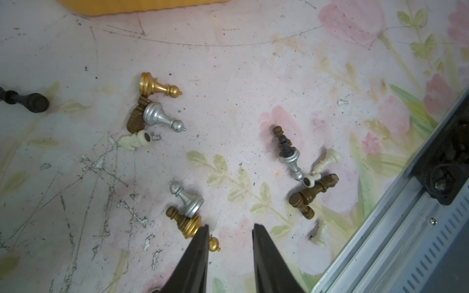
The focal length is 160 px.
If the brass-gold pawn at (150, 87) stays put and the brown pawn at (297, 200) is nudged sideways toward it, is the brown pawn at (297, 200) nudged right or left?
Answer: left
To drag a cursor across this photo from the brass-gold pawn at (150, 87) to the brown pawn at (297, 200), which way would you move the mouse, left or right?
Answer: right
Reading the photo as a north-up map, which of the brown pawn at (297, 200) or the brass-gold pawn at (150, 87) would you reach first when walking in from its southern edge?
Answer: the brown pawn
